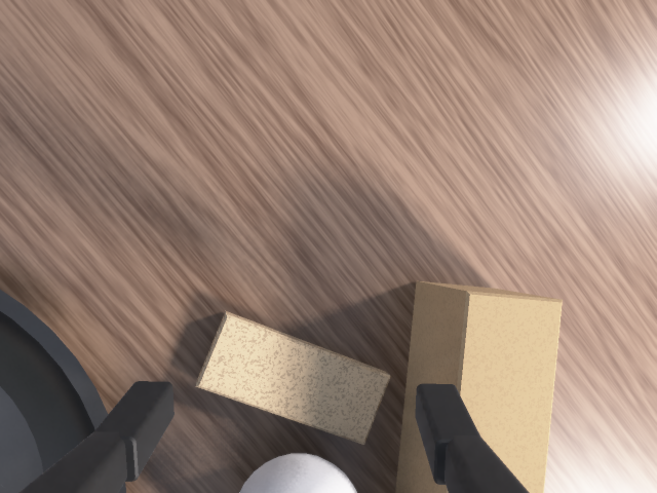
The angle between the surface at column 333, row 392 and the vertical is 90 deg.
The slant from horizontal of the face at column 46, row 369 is 34 deg.
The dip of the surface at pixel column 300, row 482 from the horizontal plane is 62 deg.
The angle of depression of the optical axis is 78 deg.
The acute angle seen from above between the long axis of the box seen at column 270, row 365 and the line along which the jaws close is 22 deg.
